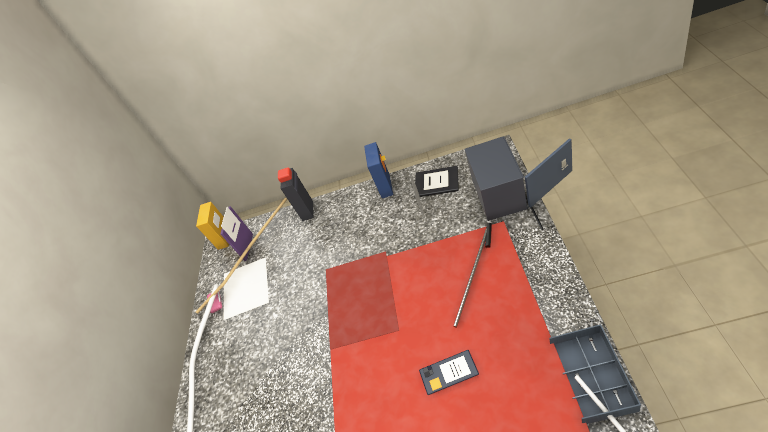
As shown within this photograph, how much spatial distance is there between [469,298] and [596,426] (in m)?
0.480

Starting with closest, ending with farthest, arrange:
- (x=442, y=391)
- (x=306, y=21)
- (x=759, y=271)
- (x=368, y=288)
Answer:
(x=442, y=391)
(x=368, y=288)
(x=759, y=271)
(x=306, y=21)

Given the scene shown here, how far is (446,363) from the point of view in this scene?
4.513 ft

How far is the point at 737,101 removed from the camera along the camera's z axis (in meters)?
2.613

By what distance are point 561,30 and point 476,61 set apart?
18.68 inches

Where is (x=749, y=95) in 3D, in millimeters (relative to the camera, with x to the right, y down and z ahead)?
(1971, -650, 2615)

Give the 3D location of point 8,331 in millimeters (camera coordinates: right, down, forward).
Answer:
(-1232, 379, 1591)

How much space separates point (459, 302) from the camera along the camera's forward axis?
149.9 cm

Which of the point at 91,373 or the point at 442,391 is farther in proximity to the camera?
the point at 91,373

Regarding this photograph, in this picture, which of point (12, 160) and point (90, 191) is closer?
point (12, 160)

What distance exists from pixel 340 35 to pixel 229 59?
1.927ft

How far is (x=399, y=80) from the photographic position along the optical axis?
8.915 ft

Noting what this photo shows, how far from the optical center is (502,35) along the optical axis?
2600mm

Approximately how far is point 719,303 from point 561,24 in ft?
5.156

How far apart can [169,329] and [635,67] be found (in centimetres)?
295.2

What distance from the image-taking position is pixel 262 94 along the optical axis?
2.673 meters

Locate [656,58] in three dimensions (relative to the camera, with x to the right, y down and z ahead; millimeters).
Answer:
(1588, -918, 2825)

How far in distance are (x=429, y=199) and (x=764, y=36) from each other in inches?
99.23

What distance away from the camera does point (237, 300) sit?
1800 mm

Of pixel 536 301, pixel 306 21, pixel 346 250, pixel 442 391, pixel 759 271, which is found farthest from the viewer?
pixel 306 21

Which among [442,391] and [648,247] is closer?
[442,391]

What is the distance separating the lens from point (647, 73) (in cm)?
289.2

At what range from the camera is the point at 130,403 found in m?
2.007
